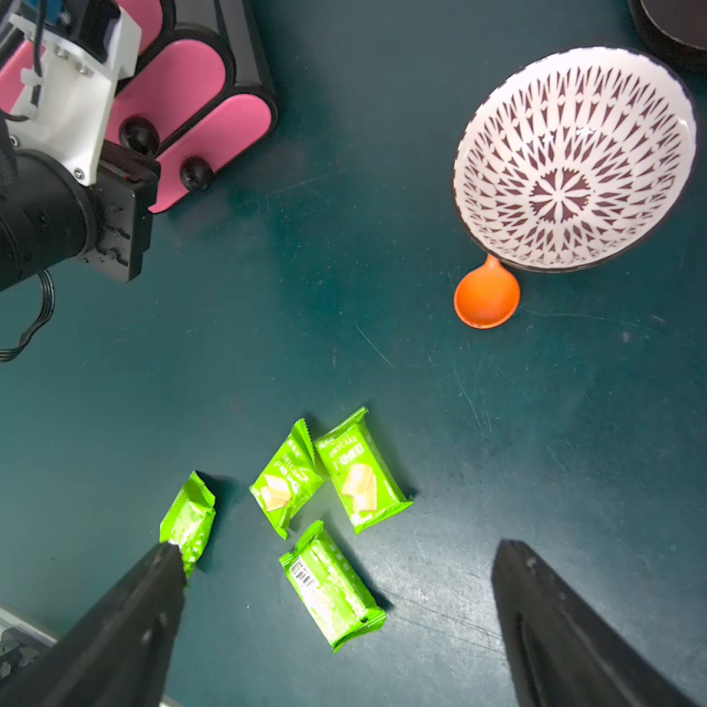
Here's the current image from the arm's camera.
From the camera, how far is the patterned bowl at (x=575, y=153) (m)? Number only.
0.24
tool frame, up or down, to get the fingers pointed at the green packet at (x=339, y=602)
down
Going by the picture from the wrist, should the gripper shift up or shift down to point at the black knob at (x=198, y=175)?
up
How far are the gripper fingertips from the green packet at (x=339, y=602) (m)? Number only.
0.23
